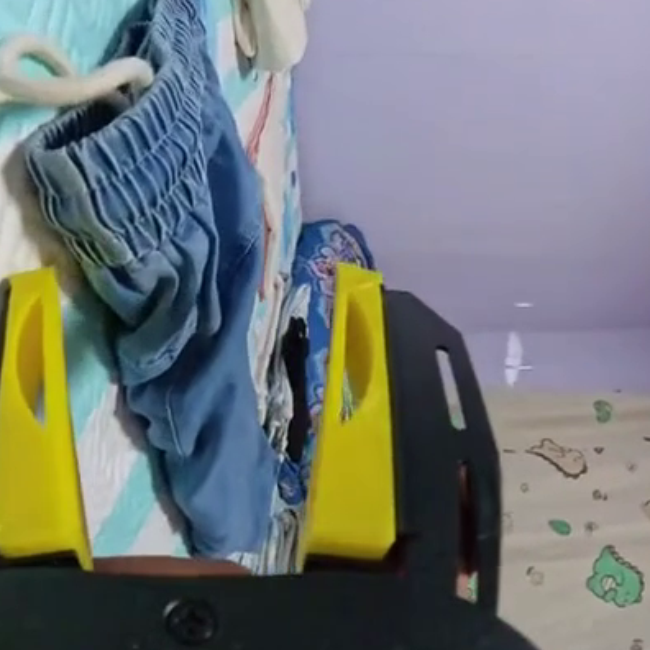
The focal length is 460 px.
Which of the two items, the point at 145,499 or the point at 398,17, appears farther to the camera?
the point at 398,17

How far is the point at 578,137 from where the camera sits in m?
2.078

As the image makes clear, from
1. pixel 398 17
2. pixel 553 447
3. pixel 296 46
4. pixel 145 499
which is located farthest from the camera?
pixel 553 447

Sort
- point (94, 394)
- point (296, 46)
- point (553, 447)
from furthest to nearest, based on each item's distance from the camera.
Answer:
point (553, 447), point (296, 46), point (94, 394)

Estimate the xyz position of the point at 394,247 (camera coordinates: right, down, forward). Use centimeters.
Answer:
(38.8, -41.6, 252.4)

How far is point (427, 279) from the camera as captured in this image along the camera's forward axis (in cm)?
267.9

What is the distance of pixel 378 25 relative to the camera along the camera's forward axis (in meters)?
1.727

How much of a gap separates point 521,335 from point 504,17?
1.863 meters

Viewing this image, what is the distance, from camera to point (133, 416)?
32.8 centimetres

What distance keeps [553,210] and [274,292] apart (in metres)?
1.830

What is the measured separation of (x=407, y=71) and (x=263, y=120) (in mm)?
1277

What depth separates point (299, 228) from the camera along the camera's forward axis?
2238mm

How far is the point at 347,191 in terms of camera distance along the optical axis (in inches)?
90.08

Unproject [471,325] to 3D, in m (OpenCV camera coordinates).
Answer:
(0.931, 0.017, 2.914)

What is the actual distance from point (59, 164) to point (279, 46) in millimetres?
664

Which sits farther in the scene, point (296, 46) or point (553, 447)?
point (553, 447)

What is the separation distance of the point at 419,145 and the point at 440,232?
0.516 metres

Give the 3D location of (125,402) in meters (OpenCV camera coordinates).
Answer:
(-0.142, 0.060, 0.313)

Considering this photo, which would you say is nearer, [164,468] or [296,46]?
[164,468]

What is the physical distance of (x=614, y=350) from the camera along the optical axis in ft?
9.076

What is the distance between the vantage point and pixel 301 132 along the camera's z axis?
2063 mm

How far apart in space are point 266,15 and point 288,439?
1028mm

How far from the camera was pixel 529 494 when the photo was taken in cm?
197.8
